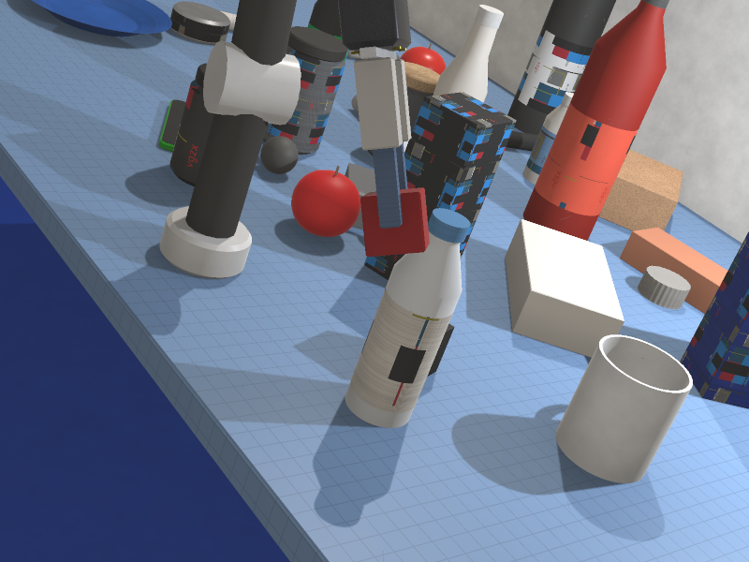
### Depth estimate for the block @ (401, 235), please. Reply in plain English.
0.67 m, roughly.

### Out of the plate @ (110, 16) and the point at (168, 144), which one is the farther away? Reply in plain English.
Looks like the plate @ (110, 16).

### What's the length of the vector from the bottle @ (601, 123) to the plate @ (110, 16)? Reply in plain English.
They're about 0.71 m apart.

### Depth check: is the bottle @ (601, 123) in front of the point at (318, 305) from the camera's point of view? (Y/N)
N

